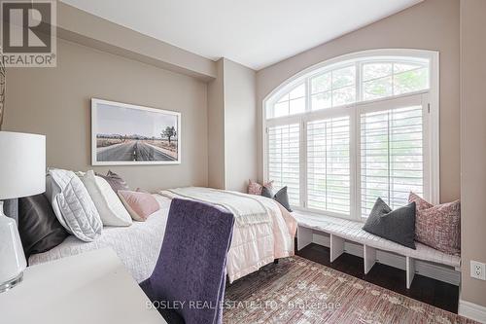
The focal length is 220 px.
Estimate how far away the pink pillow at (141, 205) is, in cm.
199.8
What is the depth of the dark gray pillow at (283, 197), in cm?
317.8
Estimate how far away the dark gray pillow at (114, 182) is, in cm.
218.0
